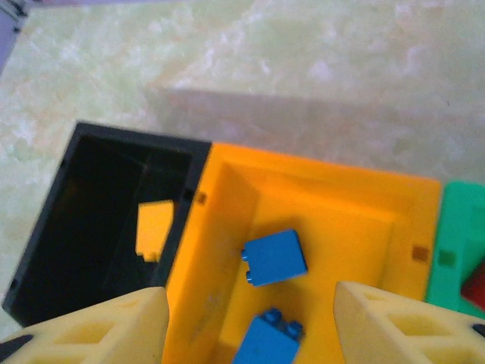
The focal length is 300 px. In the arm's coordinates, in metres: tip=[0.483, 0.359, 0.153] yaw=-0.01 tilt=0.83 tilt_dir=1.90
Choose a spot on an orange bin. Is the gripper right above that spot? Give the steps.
Orange bin: pixel (356, 212)
Going straight down, the gripper lands at: (312, 290)
Offset right in the picture ~ 0.036 m
Offset up in the picture ~ 0.051 m
Picture right, in the arm's axes = (cos(yaw), sin(yaw)) = (cos(-0.01), sin(-0.01)) = (1.000, -0.010)
Picture up, in the arm's axes = (-sin(yaw), cos(yaw)) = (0.010, 1.000)
Move = offset right * picture right + offset up * picture up = 0.036 * (1.000, -0.010) + 0.051 * (0.010, 1.000) = (0.037, 0.051) m
Goal = tip + move = (0.483, 0.359) + (0.037, 0.051) = (0.520, 0.410) m
Distance to move = sqrt(0.037**2 + 0.051**2) = 0.063 m
Lined up (within 0.02 m)? 0.063 >= 0.02, so no
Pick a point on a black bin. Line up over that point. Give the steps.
Black bin: pixel (136, 141)
Going straight down, the gripper lands at: (312, 290)
Offset right in the picture ~ -0.096 m
Offset up in the picture ~ 0.097 m
Picture right, in the arm's axes = (cos(yaw), sin(yaw)) = (cos(-0.01), sin(-0.01)) = (1.000, -0.010)
Picture up, in the arm's axes = (-sin(yaw), cos(yaw)) = (0.010, 1.000)
Move = offset right * picture right + offset up * picture up = -0.096 * (1.000, -0.010) + 0.097 * (0.010, 1.000) = (-0.095, 0.098) m
Goal = tip + move = (0.483, 0.359) + (-0.095, 0.098) = (0.388, 0.457) m
Distance to move = sqrt((-0.095)**2 + 0.098**2) = 0.136 m
Lined up already (within 0.02 m)? 0.136 >= 0.02, so no
